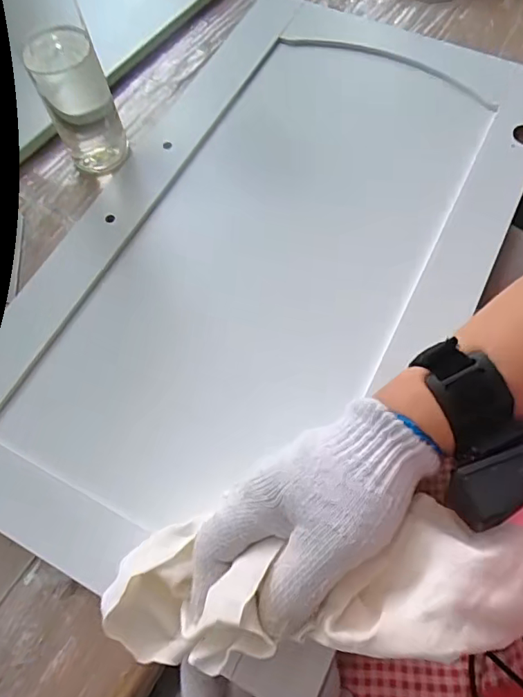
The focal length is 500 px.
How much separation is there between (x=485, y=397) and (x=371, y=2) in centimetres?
48.7

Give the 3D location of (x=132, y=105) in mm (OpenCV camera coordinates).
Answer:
(-133, -250, 515)

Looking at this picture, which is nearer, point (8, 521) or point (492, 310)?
point (492, 310)

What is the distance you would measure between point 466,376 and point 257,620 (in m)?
0.163

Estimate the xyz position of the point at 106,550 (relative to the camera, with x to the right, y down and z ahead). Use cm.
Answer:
(-10.9, 14.1, 35.0)

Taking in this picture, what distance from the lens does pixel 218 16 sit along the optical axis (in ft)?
1.853

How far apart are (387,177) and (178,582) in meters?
0.520

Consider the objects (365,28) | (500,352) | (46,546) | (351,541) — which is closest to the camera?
(351,541)

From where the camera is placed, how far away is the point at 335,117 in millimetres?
555

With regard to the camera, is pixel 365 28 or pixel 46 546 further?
pixel 365 28

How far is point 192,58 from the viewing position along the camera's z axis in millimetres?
538

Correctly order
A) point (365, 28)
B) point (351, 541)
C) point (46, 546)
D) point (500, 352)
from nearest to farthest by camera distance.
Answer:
point (351, 541) → point (500, 352) → point (46, 546) → point (365, 28)

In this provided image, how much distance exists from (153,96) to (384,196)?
11.90 inches

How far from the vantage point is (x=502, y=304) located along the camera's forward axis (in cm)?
28.6

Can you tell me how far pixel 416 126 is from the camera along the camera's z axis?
0.546 meters

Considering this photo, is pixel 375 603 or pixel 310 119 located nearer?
pixel 375 603

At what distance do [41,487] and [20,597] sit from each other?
0.072 m

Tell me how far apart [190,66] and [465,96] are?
0.936ft

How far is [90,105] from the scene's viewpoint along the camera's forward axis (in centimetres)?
42.7

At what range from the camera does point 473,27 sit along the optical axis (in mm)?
530

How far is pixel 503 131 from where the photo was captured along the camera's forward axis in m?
0.473

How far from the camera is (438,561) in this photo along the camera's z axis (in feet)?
0.813

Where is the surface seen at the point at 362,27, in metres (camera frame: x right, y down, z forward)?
(0.106, -0.337, 0.525)
